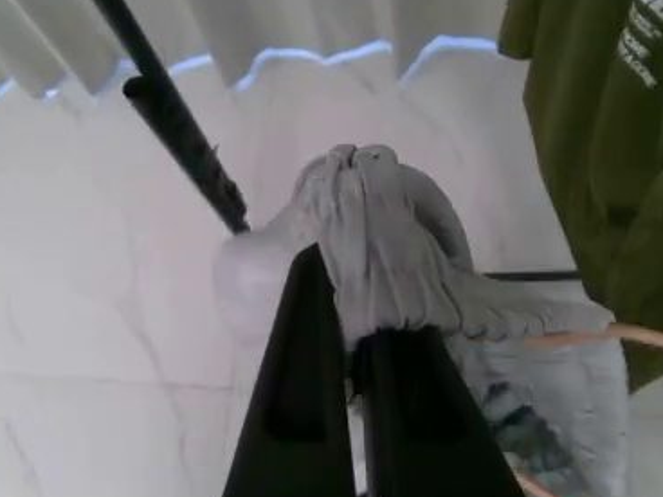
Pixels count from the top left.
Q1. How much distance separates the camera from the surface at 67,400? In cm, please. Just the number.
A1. 122.4

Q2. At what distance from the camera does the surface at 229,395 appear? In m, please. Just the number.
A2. 1.179

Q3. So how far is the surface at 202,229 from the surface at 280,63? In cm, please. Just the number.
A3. 48.6

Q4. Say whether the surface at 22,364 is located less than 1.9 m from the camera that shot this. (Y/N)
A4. Y.

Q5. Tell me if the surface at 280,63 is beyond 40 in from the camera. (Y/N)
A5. Y.

